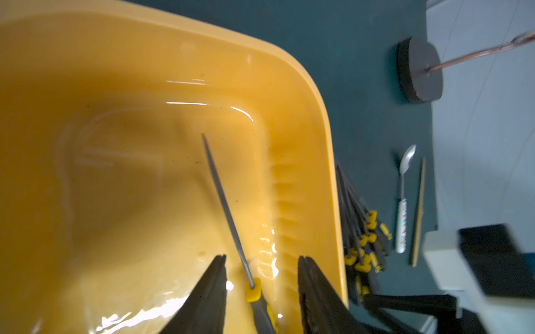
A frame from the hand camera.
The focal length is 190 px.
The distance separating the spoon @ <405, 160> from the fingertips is 35.2 centimetres.
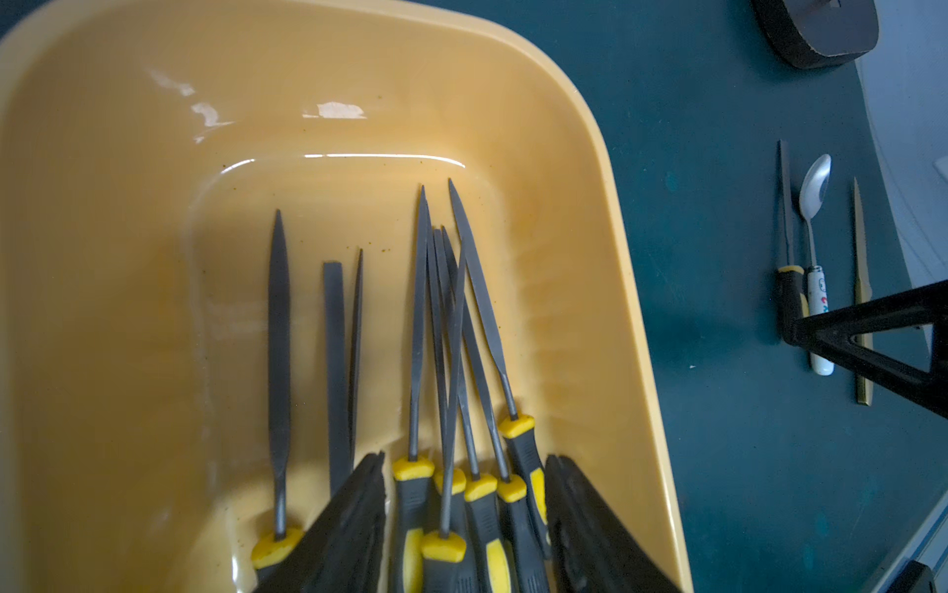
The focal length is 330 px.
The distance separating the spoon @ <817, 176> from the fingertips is 38.4 centimetres.
